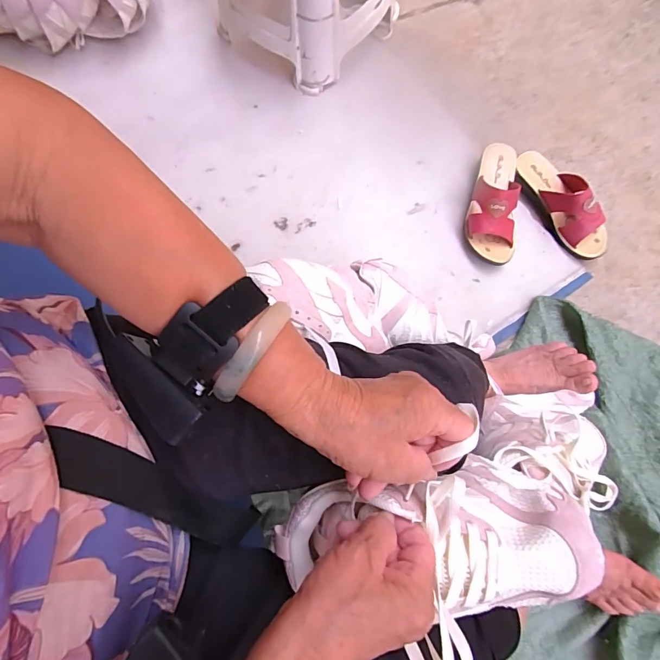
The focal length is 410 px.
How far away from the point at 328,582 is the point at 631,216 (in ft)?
2.86

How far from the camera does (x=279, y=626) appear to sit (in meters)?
0.21

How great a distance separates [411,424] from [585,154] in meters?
0.83

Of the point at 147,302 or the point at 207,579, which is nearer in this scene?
the point at 147,302

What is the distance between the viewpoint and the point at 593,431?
1.715 feet

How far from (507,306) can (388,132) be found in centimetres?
40.3

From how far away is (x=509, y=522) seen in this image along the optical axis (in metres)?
0.31

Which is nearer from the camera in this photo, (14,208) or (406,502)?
(14,208)

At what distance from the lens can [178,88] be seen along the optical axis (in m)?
0.84

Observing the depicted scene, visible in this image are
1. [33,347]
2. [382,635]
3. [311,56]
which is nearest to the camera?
[382,635]

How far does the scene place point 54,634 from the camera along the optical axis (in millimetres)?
210

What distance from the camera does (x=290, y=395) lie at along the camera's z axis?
0.719ft

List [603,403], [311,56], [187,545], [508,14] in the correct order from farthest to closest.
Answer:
[508,14]
[311,56]
[603,403]
[187,545]

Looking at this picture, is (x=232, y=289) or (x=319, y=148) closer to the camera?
(x=232, y=289)

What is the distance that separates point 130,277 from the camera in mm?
208

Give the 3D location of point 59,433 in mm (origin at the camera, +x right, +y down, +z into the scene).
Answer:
(-155, 60, 236)

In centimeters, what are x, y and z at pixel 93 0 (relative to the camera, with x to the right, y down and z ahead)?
(-44.0, -61.3, 76.4)

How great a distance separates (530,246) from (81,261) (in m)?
0.74

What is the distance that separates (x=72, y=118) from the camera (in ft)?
0.64

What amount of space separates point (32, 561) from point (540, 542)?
30.6cm

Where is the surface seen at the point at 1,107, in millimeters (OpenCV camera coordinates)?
(-135, -92, 169)

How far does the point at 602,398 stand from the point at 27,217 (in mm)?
776

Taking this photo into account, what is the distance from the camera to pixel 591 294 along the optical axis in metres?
0.74
